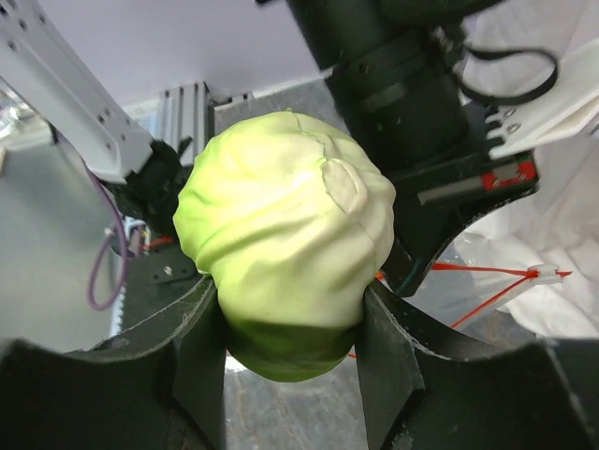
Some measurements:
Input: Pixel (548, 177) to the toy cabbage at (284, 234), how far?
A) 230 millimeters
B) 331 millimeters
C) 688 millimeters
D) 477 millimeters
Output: B) 331 millimeters
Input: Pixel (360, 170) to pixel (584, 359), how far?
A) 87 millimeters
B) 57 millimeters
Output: A) 87 millimeters
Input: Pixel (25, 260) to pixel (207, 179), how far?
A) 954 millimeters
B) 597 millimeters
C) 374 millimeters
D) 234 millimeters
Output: B) 597 millimeters
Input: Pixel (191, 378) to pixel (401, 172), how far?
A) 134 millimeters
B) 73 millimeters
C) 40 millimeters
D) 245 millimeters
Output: A) 134 millimeters
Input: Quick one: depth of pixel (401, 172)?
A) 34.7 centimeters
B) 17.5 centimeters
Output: B) 17.5 centimeters
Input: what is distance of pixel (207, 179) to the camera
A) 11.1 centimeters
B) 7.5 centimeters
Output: A) 11.1 centimeters
